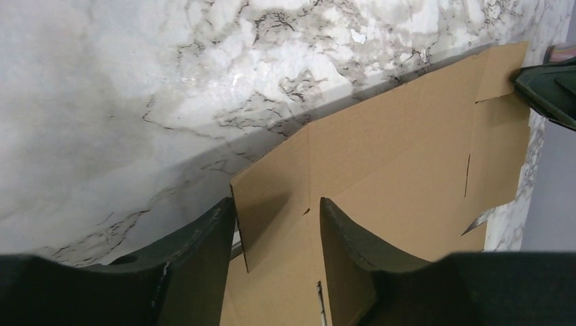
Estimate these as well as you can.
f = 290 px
Determine whether point (x=62, y=221) is positioned farther from the camera than point (x=219, y=110). no
I need to know which is nearer the camera, point (x=325, y=73) or point (x=238, y=134). point (x=238, y=134)
How far is point (x=69, y=144) from me, looking through this camera? around 4.2 inches
I need to know which is nearer the camera, point (x=380, y=178) or point (x=534, y=284). point (x=534, y=284)
Q: distance between point (x=325, y=73) and point (x=62, y=221)? around 5.9 inches
How much is the distance from point (x=69, y=144) to point (x=219, y=110)? around 2.4 inches
